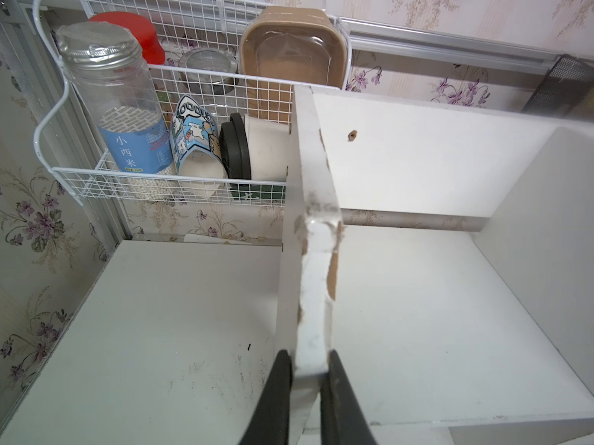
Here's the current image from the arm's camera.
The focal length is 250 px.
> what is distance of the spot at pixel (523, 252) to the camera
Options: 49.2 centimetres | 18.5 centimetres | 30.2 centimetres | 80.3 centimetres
18.5 centimetres
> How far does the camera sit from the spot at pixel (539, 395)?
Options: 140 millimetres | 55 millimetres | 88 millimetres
140 millimetres
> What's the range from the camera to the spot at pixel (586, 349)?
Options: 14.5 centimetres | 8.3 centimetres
14.5 centimetres
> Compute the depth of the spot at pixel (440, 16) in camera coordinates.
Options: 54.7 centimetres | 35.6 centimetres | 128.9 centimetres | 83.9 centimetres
35.6 centimetres
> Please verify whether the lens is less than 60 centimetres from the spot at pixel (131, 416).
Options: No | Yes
Yes
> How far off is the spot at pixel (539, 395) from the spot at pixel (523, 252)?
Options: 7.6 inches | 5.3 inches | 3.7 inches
3.7 inches
